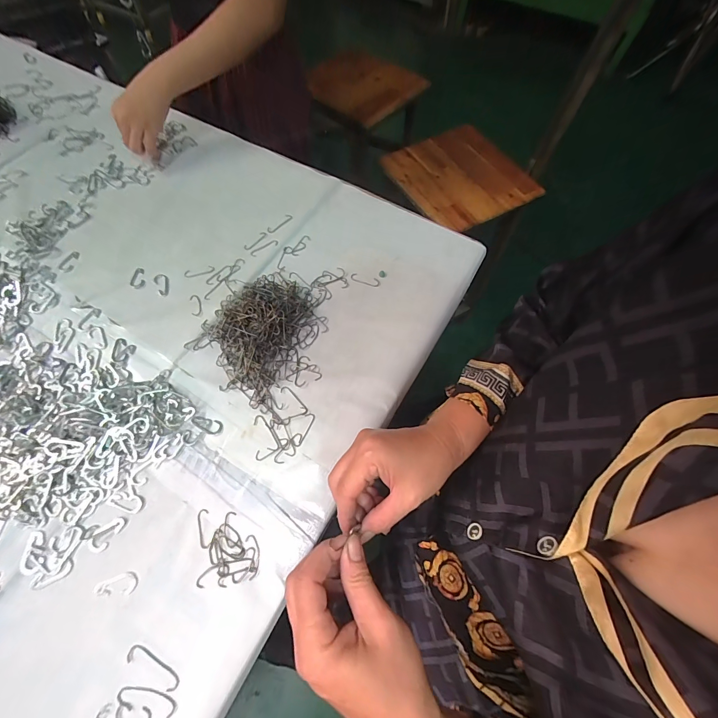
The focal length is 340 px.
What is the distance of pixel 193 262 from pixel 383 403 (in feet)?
1.111

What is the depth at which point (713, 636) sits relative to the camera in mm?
160

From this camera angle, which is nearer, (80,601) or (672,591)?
(672,591)

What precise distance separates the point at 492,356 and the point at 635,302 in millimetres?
150

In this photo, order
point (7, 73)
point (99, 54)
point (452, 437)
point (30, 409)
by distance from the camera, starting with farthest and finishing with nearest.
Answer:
point (99, 54), point (7, 73), point (30, 409), point (452, 437)

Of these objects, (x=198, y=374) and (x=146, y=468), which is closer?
(x=146, y=468)

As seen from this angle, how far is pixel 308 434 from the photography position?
0.387 m

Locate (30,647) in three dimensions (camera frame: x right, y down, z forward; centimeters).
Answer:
(-30.0, 26.3, 30.1)

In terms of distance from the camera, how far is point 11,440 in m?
0.362

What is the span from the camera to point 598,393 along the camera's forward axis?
8.39 inches

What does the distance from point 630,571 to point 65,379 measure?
0.563 m

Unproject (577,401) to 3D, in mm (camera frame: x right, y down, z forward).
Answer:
(143, 28, 222)

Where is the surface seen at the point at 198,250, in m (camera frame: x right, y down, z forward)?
(-0.237, -0.160, 0.491)

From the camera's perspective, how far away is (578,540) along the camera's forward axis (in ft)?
0.640

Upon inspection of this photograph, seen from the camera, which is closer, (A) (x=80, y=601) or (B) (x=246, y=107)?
(A) (x=80, y=601)

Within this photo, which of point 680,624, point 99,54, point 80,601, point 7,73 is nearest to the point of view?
point 680,624

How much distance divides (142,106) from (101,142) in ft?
0.570

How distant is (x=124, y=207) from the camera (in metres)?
0.524

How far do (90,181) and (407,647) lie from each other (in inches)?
29.08

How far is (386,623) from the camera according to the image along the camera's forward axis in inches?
8.23

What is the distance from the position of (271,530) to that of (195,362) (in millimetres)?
219

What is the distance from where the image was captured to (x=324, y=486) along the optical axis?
0.363m

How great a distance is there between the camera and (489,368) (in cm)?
32.0
